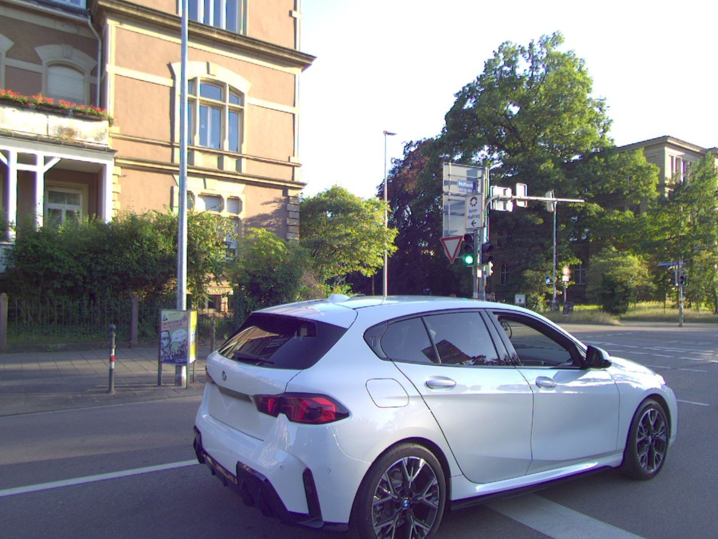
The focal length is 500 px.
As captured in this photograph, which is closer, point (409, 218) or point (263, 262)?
point (263, 262)

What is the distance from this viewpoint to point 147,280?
565 inches

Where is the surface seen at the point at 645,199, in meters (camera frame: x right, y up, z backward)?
(23.44, 5.50, -43.54)

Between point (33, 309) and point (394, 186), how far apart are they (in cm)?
5303

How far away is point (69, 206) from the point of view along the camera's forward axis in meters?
17.1

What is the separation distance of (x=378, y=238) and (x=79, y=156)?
39.3ft

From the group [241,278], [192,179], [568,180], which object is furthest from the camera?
[568,180]

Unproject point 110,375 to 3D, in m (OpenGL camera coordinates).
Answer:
(-4.47, -1.83, -8.69)

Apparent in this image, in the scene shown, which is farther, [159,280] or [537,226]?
[537,226]

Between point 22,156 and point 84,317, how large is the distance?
638cm

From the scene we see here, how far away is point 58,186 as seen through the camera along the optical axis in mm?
16888

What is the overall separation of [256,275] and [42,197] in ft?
28.4

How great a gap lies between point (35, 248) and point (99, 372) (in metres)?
5.02

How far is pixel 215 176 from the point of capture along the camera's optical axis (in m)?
18.6

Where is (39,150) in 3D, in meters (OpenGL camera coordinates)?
(-9.78, 3.50, -14.81)

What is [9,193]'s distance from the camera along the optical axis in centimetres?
1429

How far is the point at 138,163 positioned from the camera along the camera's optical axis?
17.0m

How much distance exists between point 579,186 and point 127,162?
43.4 meters

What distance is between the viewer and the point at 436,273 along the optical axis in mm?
64824

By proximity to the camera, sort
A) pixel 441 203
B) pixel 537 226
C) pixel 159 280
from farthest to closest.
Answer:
pixel 537 226 → pixel 441 203 → pixel 159 280

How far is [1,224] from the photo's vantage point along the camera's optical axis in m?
12.7

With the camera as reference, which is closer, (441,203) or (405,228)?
(441,203)

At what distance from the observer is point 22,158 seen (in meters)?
15.8
